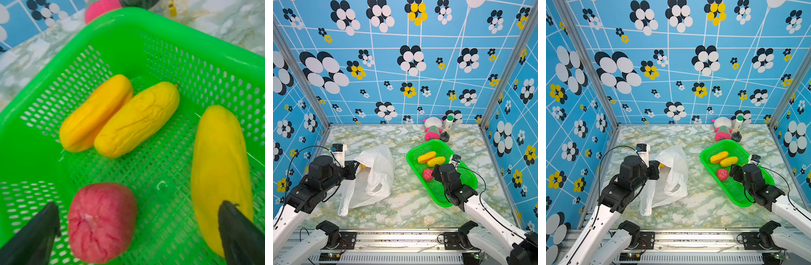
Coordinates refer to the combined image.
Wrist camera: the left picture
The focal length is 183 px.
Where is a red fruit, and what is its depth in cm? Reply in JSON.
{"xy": [101, 223], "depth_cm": 16.2}
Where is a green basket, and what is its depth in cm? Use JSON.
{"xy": [230, 66], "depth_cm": 16.1}
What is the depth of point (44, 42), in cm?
44.6
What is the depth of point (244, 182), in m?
0.153
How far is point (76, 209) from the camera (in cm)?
17.6
